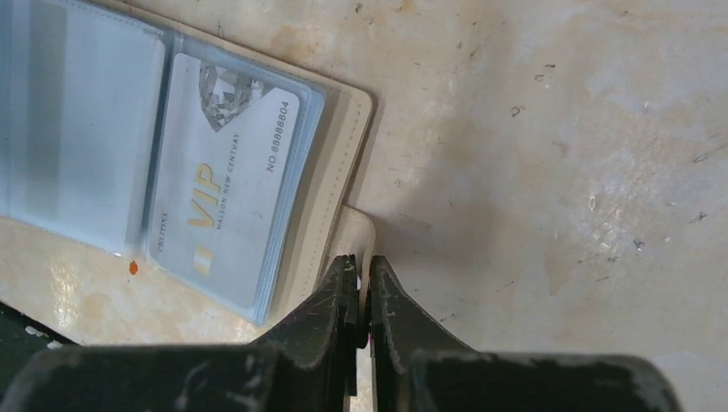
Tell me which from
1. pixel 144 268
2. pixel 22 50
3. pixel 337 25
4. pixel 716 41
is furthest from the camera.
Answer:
pixel 144 268

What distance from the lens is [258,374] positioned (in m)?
0.03

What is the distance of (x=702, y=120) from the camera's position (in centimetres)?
11.2

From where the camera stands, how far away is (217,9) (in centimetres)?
15.2

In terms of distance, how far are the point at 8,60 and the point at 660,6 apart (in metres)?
0.22

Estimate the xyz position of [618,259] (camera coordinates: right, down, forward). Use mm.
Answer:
(80, 17, 128)

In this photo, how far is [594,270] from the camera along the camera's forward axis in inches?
5.15

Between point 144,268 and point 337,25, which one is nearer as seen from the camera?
point 337,25

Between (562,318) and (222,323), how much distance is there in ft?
0.46

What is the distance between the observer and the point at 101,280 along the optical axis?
20.8cm

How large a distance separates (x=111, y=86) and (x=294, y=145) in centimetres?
7.6

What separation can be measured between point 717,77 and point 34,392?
0.15 metres

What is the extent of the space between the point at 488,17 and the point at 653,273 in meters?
0.09

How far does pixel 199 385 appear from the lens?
0.03m

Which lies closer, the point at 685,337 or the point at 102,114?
the point at 685,337

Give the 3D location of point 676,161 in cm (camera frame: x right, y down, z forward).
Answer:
(9.0, -1.3, 11.6)

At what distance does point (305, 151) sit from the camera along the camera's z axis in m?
0.14

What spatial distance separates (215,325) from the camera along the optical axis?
190 millimetres

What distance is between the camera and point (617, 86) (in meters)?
0.12

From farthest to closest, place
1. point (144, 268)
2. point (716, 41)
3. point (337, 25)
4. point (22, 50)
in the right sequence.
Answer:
point (144, 268) > point (22, 50) > point (337, 25) > point (716, 41)

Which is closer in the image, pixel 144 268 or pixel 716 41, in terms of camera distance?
pixel 716 41

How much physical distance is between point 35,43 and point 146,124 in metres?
0.05

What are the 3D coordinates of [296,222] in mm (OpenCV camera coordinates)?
(-25, 6, 155)
